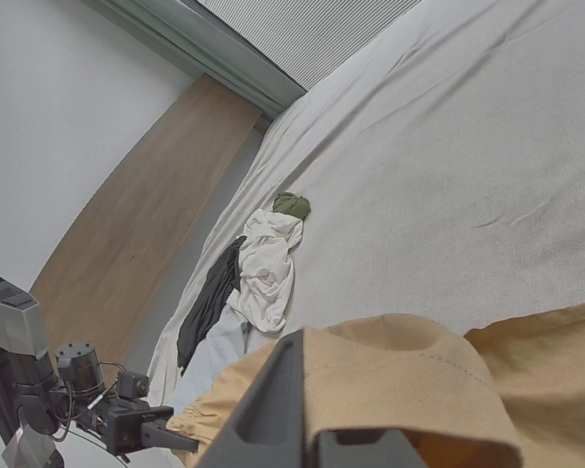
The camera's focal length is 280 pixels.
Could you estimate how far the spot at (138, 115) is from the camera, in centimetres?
approx. 114.8 cm

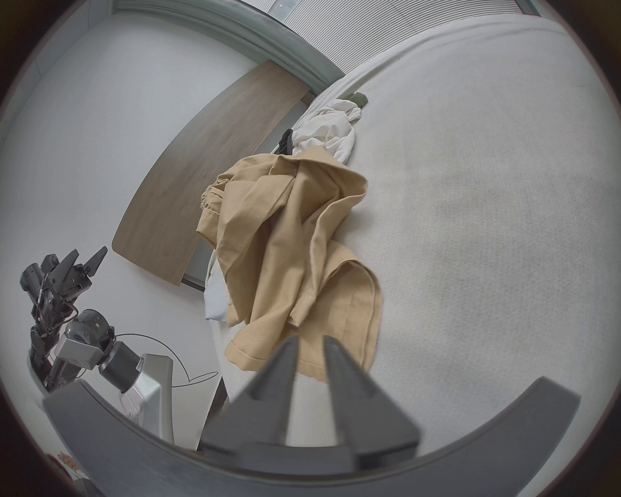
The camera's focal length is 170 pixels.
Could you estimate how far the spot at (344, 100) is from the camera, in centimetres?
approx. 25.6 cm

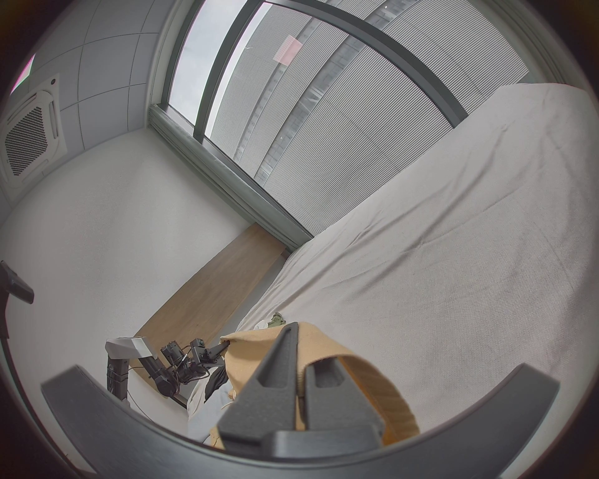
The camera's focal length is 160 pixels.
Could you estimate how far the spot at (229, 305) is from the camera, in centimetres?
approx. 103.6 cm

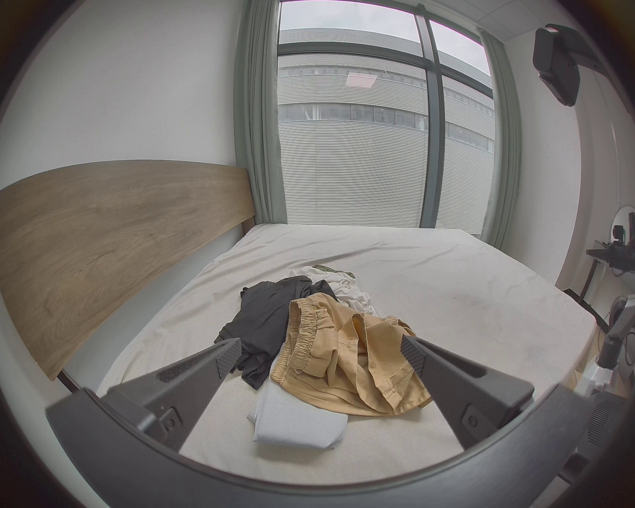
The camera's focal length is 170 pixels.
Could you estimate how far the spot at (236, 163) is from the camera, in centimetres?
approx. 121.1 cm

